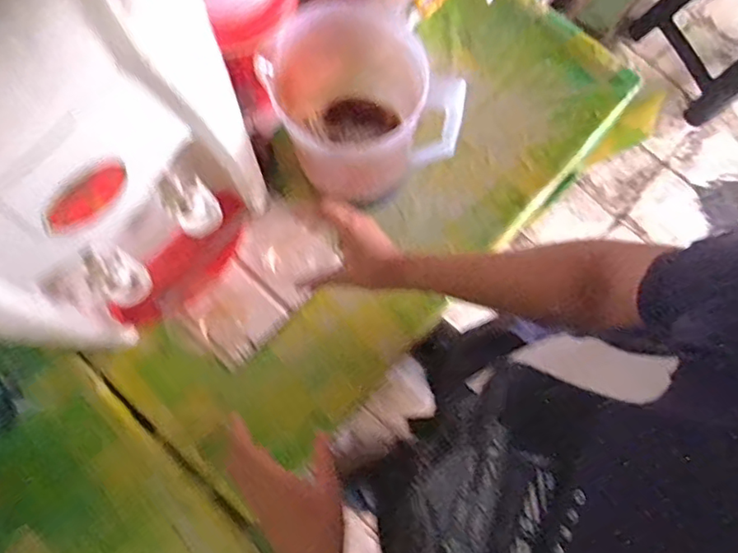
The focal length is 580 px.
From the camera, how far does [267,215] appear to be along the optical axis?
77.4 cm

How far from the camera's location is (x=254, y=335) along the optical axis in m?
0.768

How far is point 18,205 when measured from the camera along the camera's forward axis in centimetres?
36.6

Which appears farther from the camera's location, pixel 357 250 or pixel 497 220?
pixel 497 220

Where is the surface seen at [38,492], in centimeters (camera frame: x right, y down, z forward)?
(-41.8, 27.3, 72.7)

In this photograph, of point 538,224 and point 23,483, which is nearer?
point 23,483

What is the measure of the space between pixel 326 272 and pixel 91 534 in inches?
17.61

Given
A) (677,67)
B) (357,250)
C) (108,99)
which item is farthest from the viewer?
(677,67)

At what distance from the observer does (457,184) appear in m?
0.775

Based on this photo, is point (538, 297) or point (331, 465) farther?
point (331, 465)

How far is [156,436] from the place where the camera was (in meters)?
0.742

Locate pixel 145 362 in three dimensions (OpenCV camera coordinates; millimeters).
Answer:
(-290, 112, 748)

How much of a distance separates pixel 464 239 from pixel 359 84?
0.244 m

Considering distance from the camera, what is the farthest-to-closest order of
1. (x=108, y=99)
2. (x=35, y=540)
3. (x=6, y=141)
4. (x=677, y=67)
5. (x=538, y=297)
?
(x=677, y=67)
(x=35, y=540)
(x=538, y=297)
(x=108, y=99)
(x=6, y=141)

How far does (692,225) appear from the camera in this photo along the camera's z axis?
157.7cm

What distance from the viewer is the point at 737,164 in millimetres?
1578

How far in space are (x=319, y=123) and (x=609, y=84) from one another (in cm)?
42.1

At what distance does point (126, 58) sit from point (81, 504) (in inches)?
24.06

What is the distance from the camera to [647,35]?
151.5 centimetres

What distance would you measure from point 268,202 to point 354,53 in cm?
22.0

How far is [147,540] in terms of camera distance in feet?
2.350

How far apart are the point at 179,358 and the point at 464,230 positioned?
41.2 centimetres

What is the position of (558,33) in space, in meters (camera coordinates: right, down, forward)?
(0.268, -0.344, 0.825)
